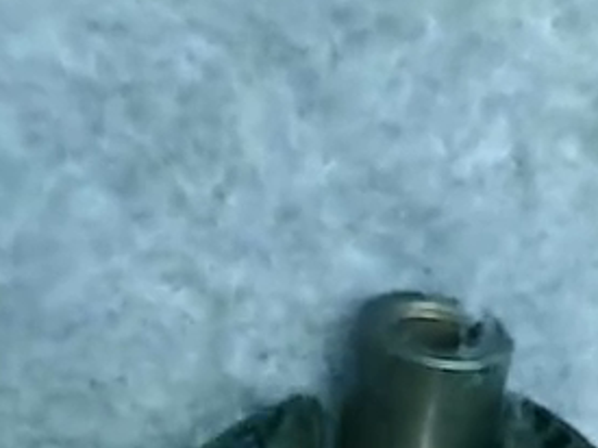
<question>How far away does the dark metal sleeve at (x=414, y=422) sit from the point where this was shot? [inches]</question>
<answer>4.1</answer>
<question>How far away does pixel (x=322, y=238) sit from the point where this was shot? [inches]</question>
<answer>4.4</answer>
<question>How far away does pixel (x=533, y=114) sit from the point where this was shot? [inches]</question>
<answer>4.1</answer>
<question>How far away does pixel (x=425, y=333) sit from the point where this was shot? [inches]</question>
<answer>4.3</answer>
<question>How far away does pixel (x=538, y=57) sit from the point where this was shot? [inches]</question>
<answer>4.0</answer>
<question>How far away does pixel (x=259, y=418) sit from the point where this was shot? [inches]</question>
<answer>4.5</answer>
